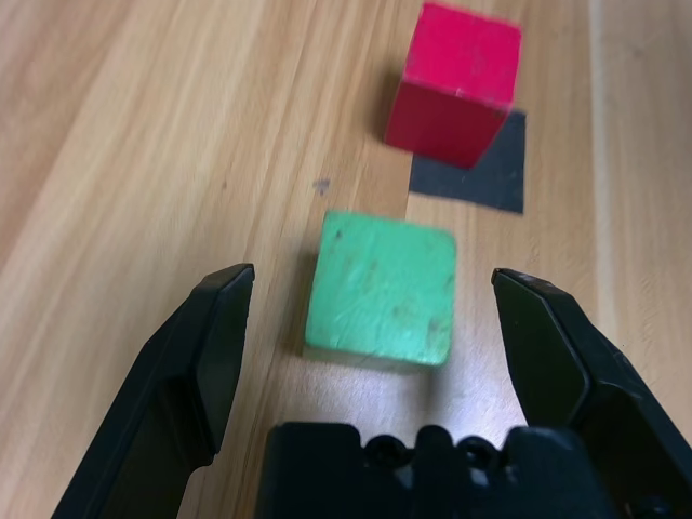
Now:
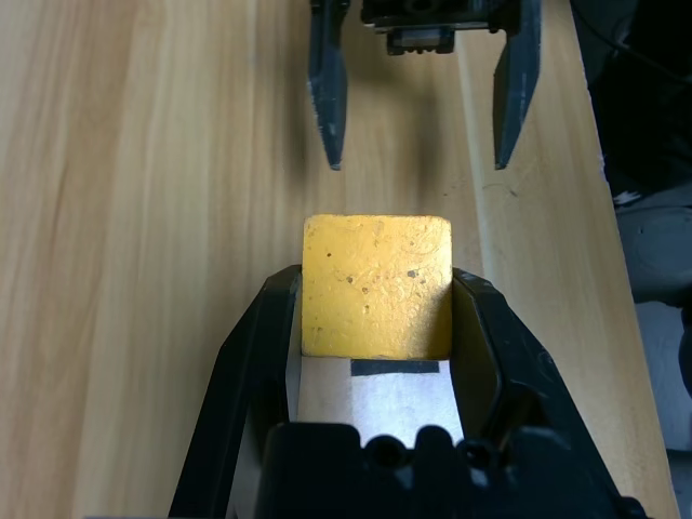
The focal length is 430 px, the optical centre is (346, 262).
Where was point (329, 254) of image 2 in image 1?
moved
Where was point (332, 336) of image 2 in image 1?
moved
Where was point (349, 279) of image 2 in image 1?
moved
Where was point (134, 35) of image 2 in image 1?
out of view
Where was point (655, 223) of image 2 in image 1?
out of view
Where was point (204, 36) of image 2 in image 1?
out of view
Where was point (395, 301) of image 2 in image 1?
moved
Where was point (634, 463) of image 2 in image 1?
out of view
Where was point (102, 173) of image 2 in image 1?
out of view
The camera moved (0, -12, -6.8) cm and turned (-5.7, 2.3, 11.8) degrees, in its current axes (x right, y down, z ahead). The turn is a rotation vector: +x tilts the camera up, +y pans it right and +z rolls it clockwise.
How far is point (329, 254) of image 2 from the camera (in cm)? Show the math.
In image 1: it moved, so can't triangulate
Estimated depth ≈ 11.7 cm
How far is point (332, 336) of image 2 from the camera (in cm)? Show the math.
In image 1: it moved, so can't triangulate
Estimated depth ≈ 11.4 cm
